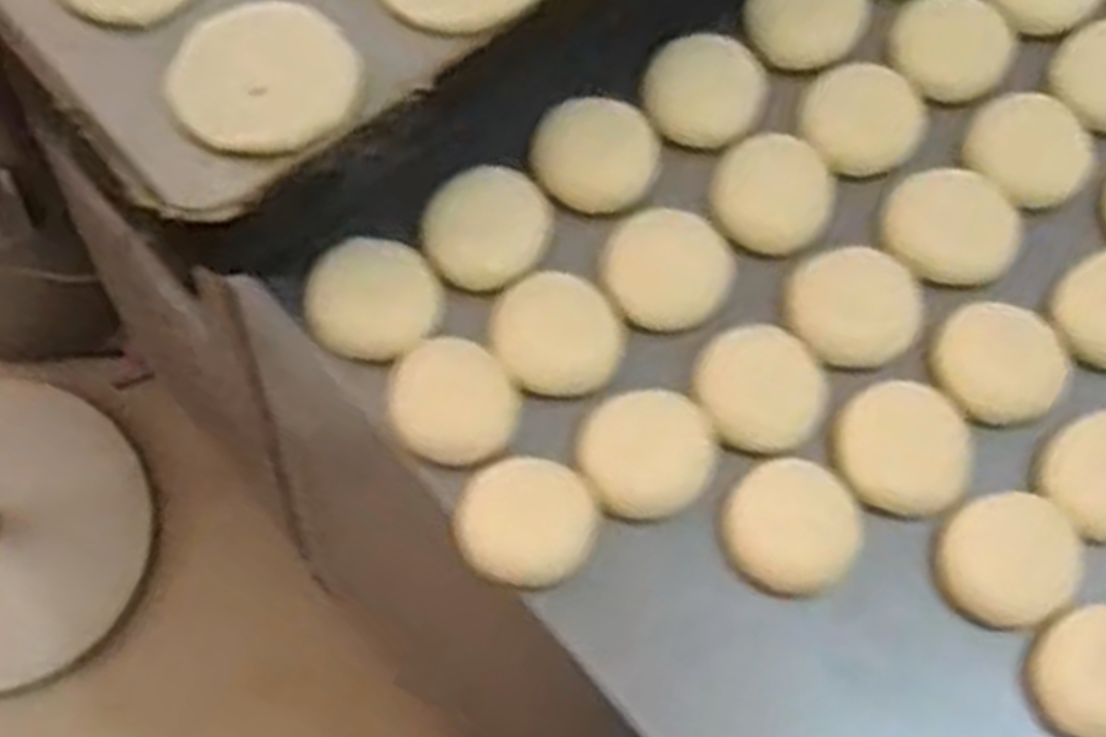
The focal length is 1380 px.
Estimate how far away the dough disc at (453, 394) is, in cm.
70.6
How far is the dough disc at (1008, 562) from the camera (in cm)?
68.3
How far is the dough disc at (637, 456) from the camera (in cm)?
69.6
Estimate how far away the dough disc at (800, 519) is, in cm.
68.4
